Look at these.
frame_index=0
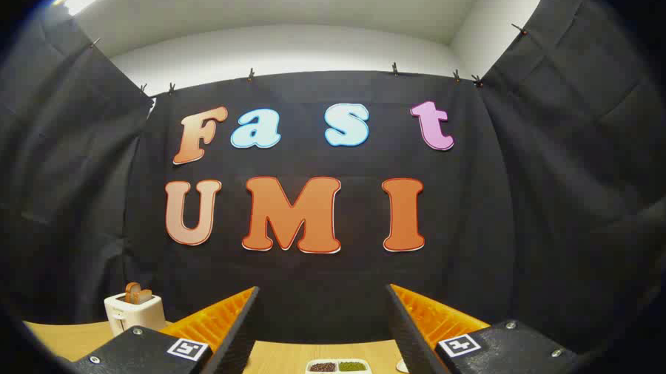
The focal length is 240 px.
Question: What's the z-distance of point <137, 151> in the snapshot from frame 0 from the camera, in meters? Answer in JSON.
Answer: {"result_m": 0.954}

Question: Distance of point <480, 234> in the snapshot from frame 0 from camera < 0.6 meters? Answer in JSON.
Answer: {"result": false}

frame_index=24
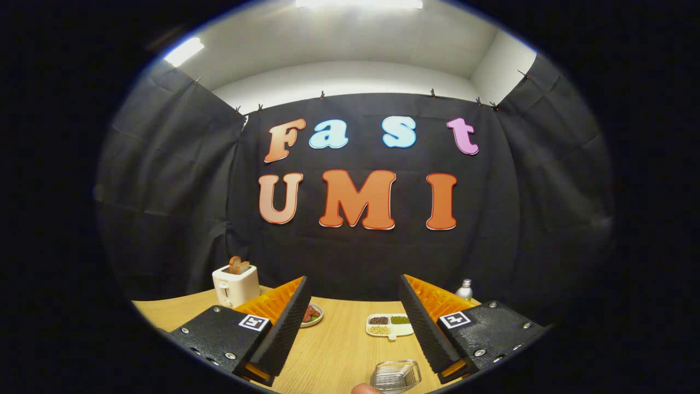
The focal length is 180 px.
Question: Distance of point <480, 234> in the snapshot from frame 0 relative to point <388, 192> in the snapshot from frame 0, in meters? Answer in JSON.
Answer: {"result_m": 0.420}

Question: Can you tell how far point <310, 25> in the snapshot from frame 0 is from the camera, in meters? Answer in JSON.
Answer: {"result_m": 1.868}

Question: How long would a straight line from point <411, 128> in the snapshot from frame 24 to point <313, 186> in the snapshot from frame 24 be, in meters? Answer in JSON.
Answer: {"result_m": 0.622}

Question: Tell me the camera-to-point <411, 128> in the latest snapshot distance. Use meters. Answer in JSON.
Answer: {"result_m": 0.841}

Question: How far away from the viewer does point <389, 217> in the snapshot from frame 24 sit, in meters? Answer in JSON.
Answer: {"result_m": 0.788}

